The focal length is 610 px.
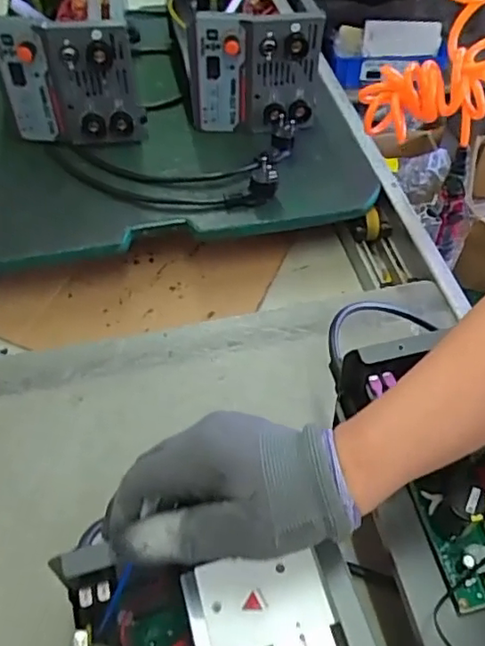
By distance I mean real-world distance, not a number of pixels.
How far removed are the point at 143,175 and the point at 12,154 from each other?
18.3 cm

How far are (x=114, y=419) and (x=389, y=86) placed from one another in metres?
0.449

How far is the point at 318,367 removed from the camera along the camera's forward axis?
0.628m

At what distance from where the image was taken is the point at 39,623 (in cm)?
48.3

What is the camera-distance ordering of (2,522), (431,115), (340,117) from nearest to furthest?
(2,522), (431,115), (340,117)

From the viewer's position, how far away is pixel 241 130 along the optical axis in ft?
2.808

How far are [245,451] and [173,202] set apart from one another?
1.650ft

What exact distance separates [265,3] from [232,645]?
2.606 feet

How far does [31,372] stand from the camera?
24.70 inches

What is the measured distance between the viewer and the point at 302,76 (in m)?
0.812

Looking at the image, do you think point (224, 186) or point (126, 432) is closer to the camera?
point (126, 432)

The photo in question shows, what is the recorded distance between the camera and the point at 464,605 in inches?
16.17

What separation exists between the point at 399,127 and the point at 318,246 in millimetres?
203

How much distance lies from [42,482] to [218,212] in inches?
14.86

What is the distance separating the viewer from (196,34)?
2.504 ft

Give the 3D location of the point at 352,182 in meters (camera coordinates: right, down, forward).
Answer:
(0.148, -0.187, 0.808)

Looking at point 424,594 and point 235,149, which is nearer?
point 424,594

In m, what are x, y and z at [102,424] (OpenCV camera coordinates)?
(-0.132, 0.097, 0.581)

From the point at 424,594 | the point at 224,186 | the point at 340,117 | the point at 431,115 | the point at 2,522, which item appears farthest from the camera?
the point at 340,117

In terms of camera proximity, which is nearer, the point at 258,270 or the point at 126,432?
the point at 126,432

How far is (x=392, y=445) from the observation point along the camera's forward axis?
12.72 inches

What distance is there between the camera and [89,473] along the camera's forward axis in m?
0.550

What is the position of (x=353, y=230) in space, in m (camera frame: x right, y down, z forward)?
(0.148, -0.122, 0.803)
